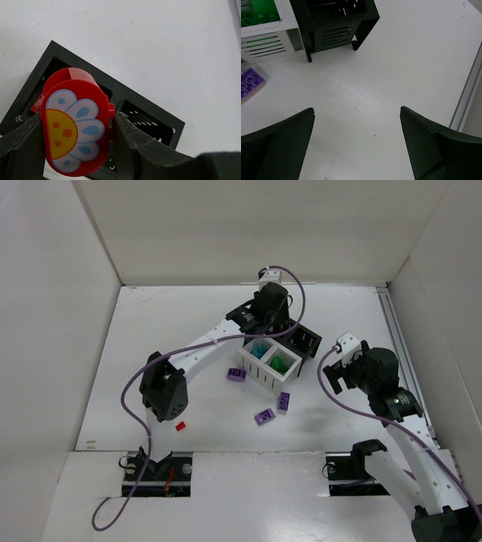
The Euclidean distance from the gripper fingertips to the red flower brick at [73, 140] is 23 millimetres.
